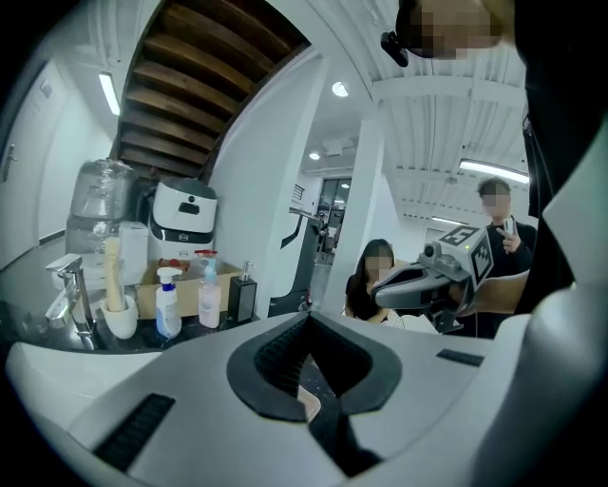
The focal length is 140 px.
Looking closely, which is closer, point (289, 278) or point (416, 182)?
point (289, 278)

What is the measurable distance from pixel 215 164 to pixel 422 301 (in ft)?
8.435

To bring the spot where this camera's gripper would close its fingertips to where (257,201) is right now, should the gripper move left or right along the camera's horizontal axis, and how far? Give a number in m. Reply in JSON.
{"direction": "left", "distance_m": 0.319}

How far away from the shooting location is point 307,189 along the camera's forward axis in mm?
7752

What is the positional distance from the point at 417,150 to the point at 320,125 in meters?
3.639

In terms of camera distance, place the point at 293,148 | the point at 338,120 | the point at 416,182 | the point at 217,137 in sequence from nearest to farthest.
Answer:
the point at 293,148
the point at 217,137
the point at 416,182
the point at 338,120

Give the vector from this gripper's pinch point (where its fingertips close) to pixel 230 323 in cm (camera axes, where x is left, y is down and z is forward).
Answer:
(23.6, 19.1, 26.1)

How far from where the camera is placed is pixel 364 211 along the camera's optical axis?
131.5cm

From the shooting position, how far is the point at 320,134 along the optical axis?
15.246ft

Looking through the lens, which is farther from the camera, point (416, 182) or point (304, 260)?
point (416, 182)

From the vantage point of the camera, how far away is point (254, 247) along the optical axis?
2.810ft

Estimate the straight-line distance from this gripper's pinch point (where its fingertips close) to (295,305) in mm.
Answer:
1449

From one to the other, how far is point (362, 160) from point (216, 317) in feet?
5.635

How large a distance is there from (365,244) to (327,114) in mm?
4454

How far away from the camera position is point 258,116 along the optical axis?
1.120 meters

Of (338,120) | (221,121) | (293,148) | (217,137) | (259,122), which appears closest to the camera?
(293,148)

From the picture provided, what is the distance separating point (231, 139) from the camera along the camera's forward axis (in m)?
1.518

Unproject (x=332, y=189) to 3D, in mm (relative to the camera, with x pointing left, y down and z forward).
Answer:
(-1350, -2774, 7166)

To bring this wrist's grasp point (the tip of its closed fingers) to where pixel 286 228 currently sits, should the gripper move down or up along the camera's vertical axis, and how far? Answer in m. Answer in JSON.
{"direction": "up", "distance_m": 0.174}

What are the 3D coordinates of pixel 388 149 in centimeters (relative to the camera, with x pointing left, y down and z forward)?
(-120.6, -137.3, 173.1)

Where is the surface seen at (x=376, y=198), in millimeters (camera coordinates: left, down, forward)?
(-750, -475, 1404)

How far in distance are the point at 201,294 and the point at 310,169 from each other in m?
8.440

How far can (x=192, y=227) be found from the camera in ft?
3.193

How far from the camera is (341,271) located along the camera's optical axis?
1.396m

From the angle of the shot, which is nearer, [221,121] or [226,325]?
[226,325]

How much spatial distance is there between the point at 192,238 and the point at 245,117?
157.1 centimetres

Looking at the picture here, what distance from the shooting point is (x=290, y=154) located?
74.6 cm
